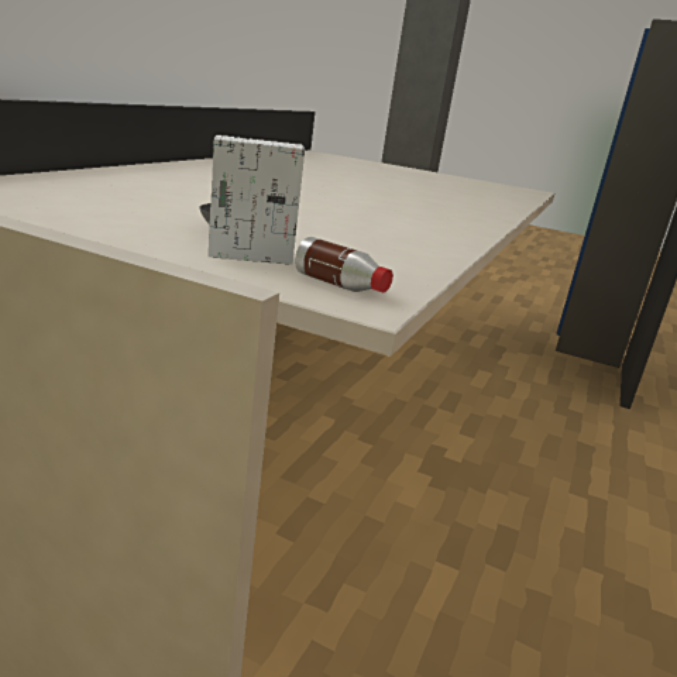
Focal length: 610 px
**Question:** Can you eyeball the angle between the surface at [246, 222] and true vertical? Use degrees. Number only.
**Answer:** 0

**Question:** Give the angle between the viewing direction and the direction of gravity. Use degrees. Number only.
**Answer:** 68

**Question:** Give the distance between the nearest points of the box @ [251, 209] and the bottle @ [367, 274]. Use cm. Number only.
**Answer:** 3.6

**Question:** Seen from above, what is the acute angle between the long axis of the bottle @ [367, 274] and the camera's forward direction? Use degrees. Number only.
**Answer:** 57

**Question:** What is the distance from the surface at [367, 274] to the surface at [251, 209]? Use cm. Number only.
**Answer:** 19.1

